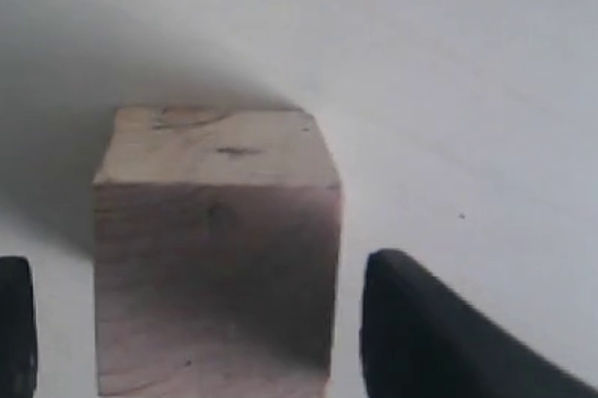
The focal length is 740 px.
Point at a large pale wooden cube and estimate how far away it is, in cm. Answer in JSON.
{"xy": [217, 203], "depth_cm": 11.3}
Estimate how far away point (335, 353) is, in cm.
16.7
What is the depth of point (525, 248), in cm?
16.0
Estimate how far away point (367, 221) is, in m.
0.158
